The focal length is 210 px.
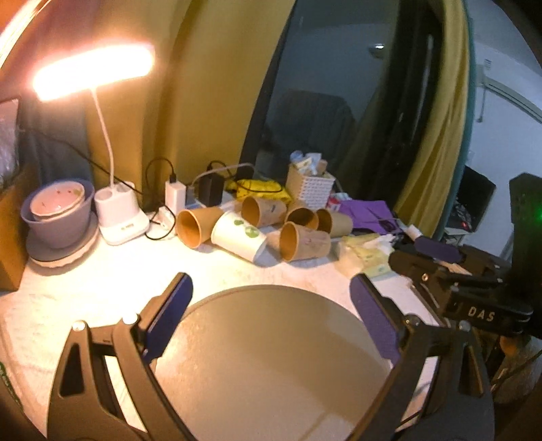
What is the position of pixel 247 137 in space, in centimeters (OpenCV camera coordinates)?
(-5.6, -20.2, 48.5)

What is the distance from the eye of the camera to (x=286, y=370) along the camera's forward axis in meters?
0.201

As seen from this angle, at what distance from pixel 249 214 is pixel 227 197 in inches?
3.34

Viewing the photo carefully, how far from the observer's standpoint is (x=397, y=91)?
78.7cm

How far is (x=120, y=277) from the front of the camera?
0.250 meters

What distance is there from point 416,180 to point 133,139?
1.160 m

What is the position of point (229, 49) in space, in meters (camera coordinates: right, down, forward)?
(-0.074, -0.312, 0.283)

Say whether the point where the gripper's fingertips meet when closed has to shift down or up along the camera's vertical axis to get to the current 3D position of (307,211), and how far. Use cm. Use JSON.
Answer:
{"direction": "up", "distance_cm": 5.0}

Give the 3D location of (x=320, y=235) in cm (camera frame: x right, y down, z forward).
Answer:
(9.4, 3.2, 38.0)

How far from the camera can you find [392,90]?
80.6cm

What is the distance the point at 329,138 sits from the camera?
2.485 feet

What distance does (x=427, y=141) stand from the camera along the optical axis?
2.508ft

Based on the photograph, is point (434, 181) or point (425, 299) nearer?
point (425, 299)

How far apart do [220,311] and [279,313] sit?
0.085 meters

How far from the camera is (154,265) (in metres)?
0.295

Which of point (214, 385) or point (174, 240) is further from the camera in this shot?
point (174, 240)

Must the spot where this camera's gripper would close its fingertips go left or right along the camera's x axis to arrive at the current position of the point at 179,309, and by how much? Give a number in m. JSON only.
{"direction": "left", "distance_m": 0.047}

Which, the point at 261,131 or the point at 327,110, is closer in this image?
the point at 261,131

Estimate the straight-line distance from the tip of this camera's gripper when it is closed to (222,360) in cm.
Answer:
15.8

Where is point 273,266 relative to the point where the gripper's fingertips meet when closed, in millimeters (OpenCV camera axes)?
(7, 51, 238)

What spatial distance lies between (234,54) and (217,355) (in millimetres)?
477

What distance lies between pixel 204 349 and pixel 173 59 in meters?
0.454

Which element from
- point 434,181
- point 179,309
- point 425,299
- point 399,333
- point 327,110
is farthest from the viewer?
point 434,181

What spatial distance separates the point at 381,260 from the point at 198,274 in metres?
0.339

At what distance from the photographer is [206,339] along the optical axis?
0.217 meters

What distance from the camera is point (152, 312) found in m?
0.076

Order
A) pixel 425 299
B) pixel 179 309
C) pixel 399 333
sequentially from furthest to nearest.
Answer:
1. pixel 425 299
2. pixel 179 309
3. pixel 399 333
